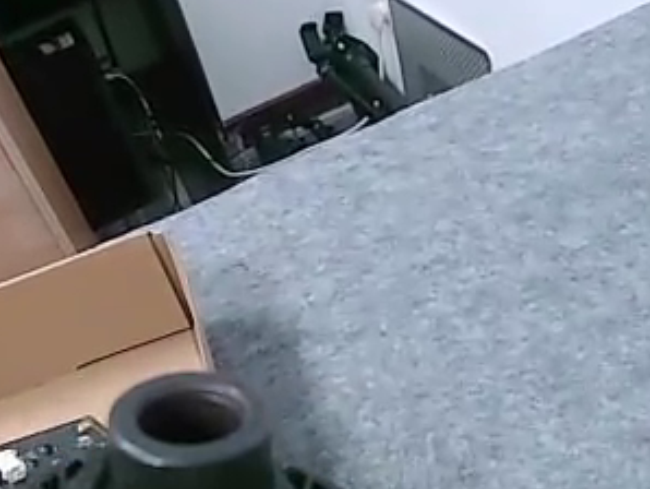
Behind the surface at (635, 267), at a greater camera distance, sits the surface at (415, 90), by 97.2 centimetres.
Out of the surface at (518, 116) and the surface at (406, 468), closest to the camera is the surface at (406, 468).
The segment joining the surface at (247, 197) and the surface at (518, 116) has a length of 16.0 centimetres.
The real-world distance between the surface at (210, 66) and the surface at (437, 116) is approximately 119.6 centimetres.
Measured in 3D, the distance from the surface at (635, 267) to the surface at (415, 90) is 99.8 centimetres.
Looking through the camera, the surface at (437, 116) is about 58.8 centimetres away.
